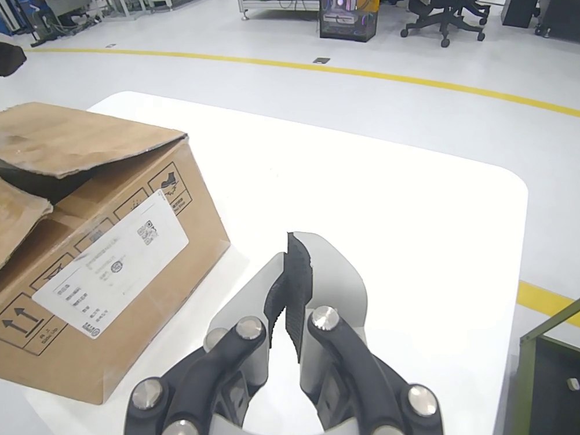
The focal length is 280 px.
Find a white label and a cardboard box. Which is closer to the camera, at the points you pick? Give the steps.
White label: at (96, 287), depth ≈ 23.4 cm
Cardboard box: at (6, 253), depth ≈ 17.3 cm
Depths: 17.3 < 23.4
Closer to the camera: cardboard box
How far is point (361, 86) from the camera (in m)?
1.843
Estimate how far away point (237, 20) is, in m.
3.005
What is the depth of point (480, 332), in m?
0.280
